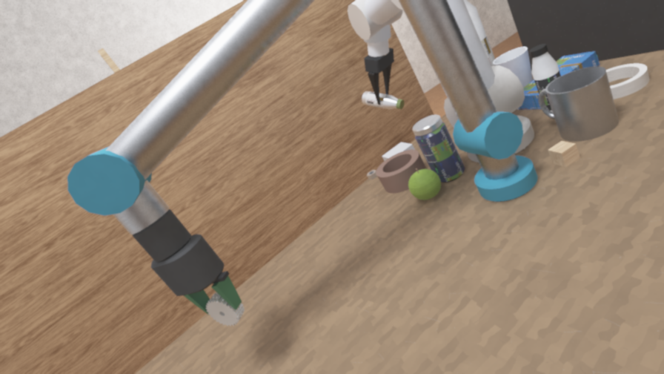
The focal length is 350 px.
Comparing the mug at (x=581, y=105) and pixel (x=185, y=328), the smaller distance from the camera belongs to the mug at (x=581, y=105).
Seen from the camera, pixel (x=477, y=151) lies at a depth of 57.9 centimetres.
Of the two, the cube at (x=564, y=153) and pixel (x=567, y=359), the farther is the cube at (x=564, y=153).
The distance from the camera to the gear at (x=224, y=311) is 51.8 centimetres.
As far as I can tell, pixel (x=467, y=142) is 58.9 centimetres from the camera.
